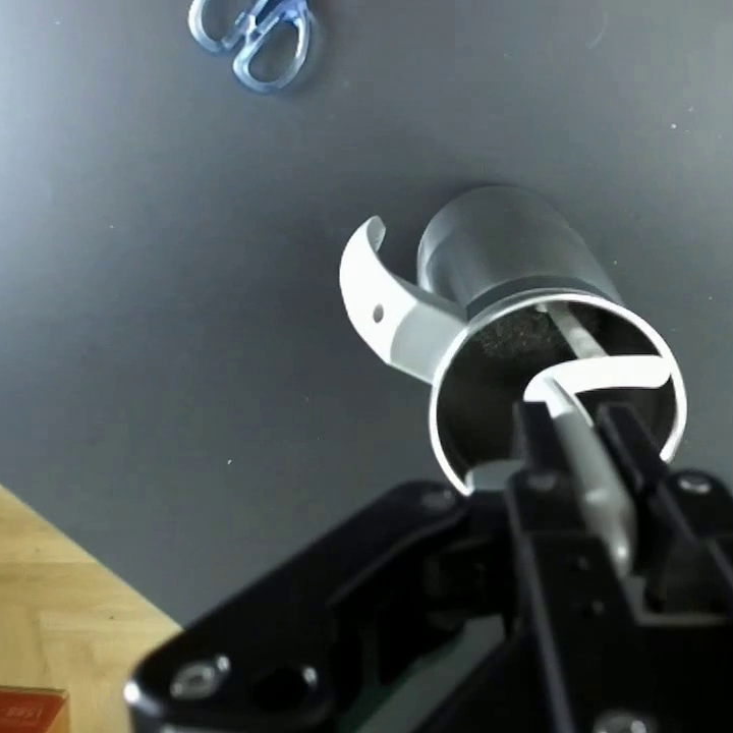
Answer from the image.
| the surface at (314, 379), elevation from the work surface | 0.0 centimeters. |
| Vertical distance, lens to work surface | 46.3 centimeters. |
